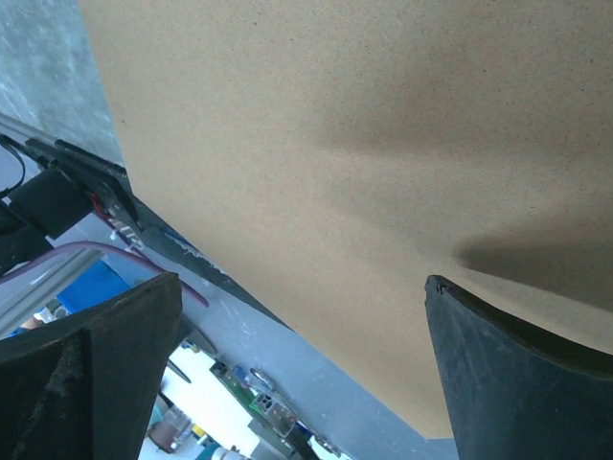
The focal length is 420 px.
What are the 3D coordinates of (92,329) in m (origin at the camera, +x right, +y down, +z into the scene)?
(-0.046, 0.022, 0.091)

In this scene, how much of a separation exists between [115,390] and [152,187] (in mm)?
235

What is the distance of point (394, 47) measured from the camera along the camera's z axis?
11.4 cm

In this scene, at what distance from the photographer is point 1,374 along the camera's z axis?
2.58 inches

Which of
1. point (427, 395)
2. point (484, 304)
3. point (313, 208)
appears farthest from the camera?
point (427, 395)

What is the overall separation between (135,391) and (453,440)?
0.874 ft

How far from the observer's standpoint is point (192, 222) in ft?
1.021

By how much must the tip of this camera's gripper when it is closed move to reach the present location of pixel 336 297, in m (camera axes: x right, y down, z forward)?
(0.019, 0.021, 0.093)

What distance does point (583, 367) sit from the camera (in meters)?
0.065

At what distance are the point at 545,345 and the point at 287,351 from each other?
0.361 m

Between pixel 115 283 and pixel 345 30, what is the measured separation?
0.903 metres

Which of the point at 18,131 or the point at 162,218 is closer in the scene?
the point at 162,218

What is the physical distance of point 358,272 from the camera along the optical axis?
0.207m

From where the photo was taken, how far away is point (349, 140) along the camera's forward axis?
0.489 ft

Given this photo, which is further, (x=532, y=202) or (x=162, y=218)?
(x=162, y=218)

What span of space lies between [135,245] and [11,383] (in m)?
0.486

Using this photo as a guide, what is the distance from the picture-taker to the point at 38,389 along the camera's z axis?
0.243ft

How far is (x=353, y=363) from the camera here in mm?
297

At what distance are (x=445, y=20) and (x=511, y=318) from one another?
7.4 centimetres

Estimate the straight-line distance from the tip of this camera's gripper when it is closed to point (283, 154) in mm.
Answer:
59

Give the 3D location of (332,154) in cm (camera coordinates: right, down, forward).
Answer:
(1.0, -2.9, 15.9)

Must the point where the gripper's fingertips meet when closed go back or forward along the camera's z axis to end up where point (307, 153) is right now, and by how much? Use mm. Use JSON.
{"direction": "forward", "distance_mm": 20}

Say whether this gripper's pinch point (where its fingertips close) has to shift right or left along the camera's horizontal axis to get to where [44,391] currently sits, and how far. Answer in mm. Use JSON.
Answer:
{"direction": "left", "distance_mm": 46}

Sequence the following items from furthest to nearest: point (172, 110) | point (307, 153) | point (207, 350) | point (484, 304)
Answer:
point (207, 350) → point (172, 110) → point (307, 153) → point (484, 304)

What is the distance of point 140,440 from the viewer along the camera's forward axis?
11.6 cm

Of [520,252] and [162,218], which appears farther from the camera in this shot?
[162,218]

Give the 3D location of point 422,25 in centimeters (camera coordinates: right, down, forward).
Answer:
(3.0, -5.2, 10.5)
